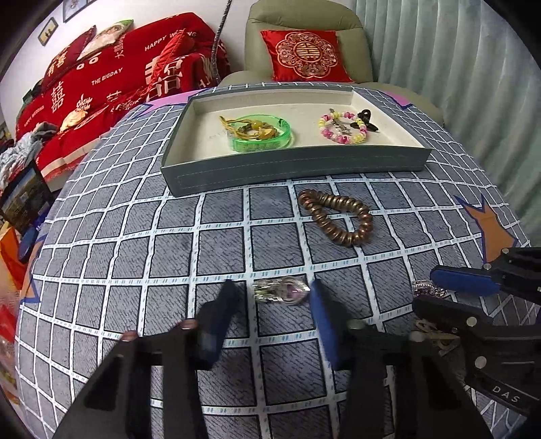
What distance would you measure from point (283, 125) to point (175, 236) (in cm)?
17.7

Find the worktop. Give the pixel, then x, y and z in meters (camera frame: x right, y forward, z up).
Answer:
(135, 256), at (-0.111, 0.141, -0.021)

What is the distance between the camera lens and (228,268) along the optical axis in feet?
0.45

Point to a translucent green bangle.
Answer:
(262,133)

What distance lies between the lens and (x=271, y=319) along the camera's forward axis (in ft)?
0.39

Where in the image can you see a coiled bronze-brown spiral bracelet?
(338, 217)

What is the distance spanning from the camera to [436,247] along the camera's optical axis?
0.14 meters

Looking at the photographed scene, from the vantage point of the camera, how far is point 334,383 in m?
0.09

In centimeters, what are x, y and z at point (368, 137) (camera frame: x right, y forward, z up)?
(13.1, 24.4, 12.8)

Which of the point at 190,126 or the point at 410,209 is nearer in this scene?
the point at 410,209

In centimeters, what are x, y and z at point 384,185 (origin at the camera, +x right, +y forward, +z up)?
(11.4, 18.8, 4.6)

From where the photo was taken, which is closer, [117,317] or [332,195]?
[117,317]

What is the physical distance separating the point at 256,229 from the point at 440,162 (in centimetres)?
29.4

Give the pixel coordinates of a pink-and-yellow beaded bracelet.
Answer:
(343, 126)

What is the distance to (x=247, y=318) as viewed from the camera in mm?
118

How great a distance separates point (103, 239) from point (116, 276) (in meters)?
0.05

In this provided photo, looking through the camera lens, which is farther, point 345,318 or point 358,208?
point 358,208

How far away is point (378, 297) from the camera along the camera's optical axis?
4.84 inches

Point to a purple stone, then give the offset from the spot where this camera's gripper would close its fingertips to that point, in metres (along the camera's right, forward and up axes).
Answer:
(282, 292), offset (0.006, -0.005, -0.003)

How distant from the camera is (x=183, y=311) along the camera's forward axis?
0.390ft

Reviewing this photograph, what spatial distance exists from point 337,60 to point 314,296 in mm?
1164

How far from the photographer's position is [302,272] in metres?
0.14
